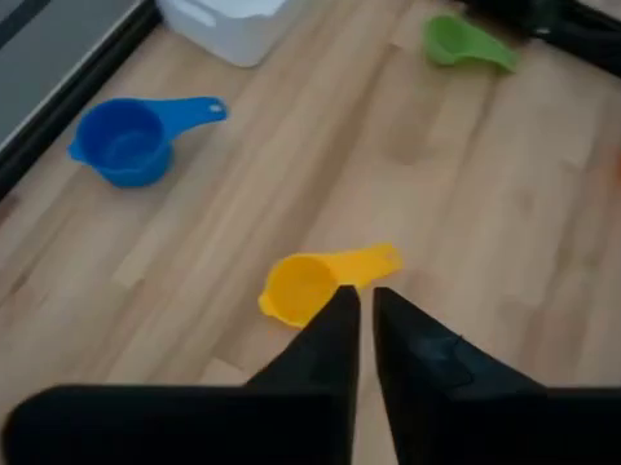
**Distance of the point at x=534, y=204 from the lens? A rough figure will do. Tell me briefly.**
The depth at the point at x=534, y=204 is 46 cm.

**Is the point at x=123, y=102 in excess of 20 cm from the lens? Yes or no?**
yes

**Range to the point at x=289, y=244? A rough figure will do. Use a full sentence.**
The distance from the camera to the point at x=289, y=244 is 42 cm.

